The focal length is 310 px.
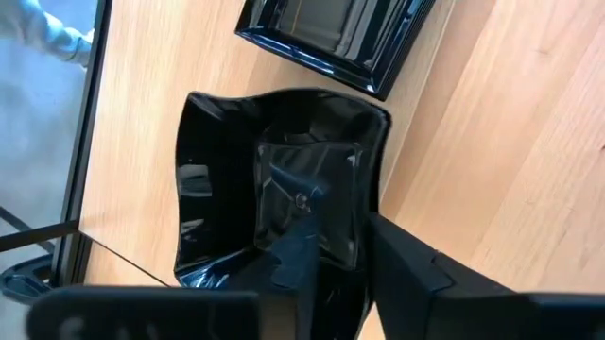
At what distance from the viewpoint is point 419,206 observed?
0.167 metres

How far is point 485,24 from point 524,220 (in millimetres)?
102

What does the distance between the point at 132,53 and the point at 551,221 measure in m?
0.254

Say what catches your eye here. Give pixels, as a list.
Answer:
- glossy black wavy-edged plate (274, 189)
- raised-rim square plate (330, 27)

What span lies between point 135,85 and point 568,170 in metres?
0.248

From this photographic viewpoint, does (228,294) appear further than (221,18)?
No

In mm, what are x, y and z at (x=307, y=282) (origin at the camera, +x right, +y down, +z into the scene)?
(1, 25, 70)

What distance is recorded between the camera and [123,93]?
0.201 m

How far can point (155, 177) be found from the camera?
0.205 meters

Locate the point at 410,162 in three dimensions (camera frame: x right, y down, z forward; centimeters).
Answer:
(5.8, -0.6, 16.9)

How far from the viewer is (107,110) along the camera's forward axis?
20.8 cm

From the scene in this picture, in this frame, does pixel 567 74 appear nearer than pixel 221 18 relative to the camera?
Yes

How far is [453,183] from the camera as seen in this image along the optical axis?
162 mm

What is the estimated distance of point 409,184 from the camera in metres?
0.169

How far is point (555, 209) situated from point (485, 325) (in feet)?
0.464

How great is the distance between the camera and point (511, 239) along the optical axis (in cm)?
15.2

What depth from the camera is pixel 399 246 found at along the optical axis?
0.244 ft

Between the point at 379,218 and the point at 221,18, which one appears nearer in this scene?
the point at 379,218
